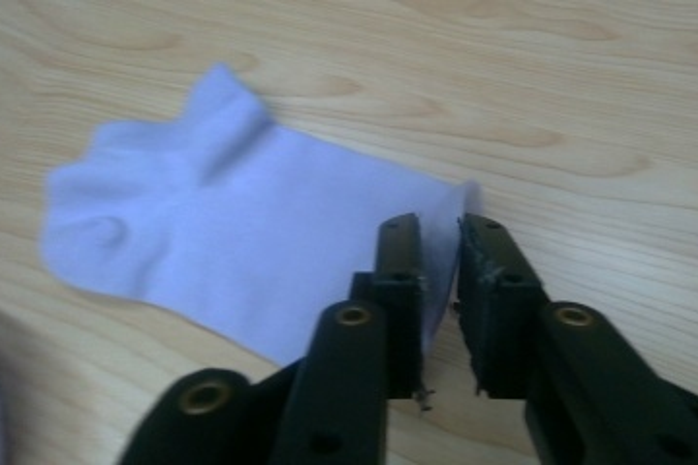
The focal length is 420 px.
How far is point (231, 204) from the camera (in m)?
0.164
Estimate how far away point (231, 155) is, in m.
0.171
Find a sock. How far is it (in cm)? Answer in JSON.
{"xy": [216, 212], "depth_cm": 16.3}
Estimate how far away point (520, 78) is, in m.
0.175
